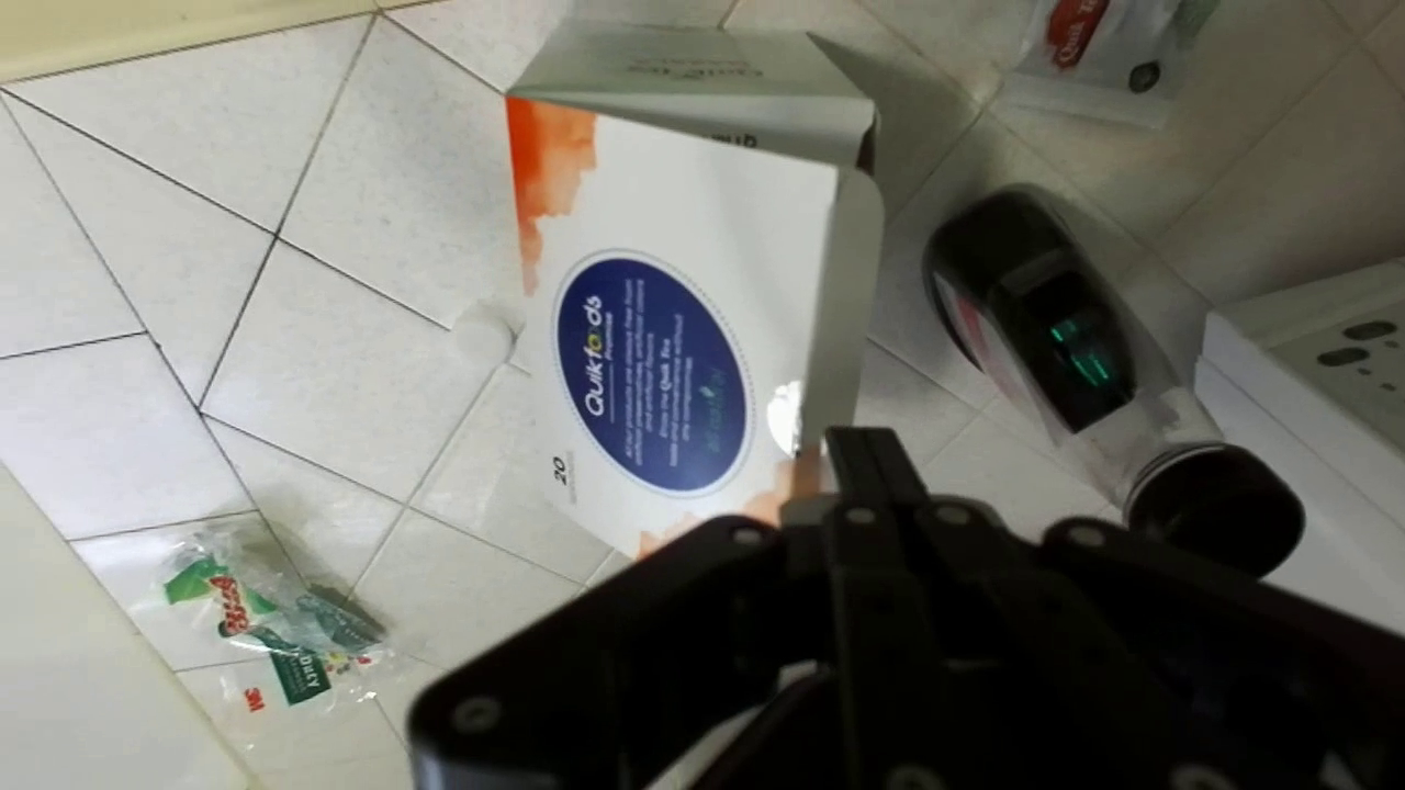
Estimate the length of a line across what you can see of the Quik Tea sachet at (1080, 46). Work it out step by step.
True size ~ 6.7 cm
Opposite edges: (1021, 37), (1182, 64)
Size in the image = sqrt((1182 - 1021)**2 + (64 - 37)**2) = 163 px
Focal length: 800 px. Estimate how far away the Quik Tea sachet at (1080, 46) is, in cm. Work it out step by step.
Distance = focal length * true size / size in the image = 800 * 6.7 / 163 = 32.9 cm
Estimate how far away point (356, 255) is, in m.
0.356
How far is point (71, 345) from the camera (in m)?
0.371
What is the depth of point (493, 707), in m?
0.086
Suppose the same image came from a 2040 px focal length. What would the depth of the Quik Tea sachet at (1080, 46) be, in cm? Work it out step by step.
Distance = focal length * true size / size in the image = 2040 * 6.7 / 163 = 83.9 cm
